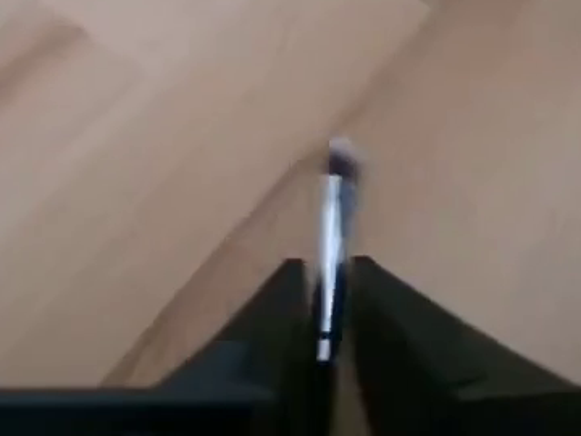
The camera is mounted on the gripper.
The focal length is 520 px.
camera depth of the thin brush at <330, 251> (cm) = 10
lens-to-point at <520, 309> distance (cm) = 9
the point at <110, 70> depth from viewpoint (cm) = 11
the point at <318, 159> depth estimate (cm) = 10
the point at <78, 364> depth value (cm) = 9
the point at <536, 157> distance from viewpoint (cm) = 10
